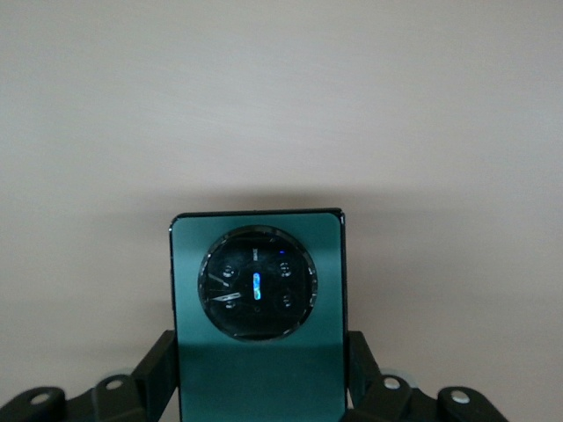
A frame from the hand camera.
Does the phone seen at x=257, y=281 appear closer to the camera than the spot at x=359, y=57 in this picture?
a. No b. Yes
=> b. Yes
